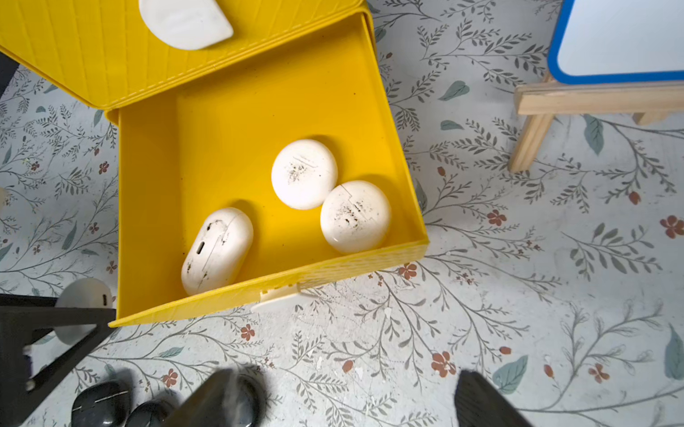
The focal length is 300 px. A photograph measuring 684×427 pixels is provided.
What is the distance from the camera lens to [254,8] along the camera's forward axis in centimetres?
16.5

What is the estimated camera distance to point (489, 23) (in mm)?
334

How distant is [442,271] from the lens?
0.885ft

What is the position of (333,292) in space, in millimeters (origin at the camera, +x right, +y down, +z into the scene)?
(-8, 70, 288)

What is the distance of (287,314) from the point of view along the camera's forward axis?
0.963ft

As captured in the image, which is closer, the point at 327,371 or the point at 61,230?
the point at 327,371

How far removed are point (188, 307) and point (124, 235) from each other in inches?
2.57

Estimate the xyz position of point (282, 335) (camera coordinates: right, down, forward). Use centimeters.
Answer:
(-5.7, 10.9, 28.9)

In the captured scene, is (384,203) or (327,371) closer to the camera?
(384,203)

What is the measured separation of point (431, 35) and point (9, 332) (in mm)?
426

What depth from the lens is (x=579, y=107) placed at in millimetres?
199

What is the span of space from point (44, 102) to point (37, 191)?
15.8 centimetres

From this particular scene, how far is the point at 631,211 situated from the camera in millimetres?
246

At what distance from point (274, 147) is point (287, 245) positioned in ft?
0.26

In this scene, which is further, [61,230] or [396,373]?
[61,230]

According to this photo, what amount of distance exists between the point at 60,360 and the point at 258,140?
0.640 feet

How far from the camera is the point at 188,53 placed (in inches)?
7.08

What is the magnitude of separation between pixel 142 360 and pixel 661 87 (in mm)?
477

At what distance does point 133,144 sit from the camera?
8.74 inches

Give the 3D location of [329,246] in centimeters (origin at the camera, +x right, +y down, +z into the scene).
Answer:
(-0.9, 2.2, 21.6)

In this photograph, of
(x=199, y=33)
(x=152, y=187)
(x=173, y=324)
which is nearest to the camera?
(x=199, y=33)

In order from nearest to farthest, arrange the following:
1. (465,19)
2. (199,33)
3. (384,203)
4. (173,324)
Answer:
1. (199,33)
2. (384,203)
3. (173,324)
4. (465,19)

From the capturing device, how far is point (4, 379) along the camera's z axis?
0.17 metres
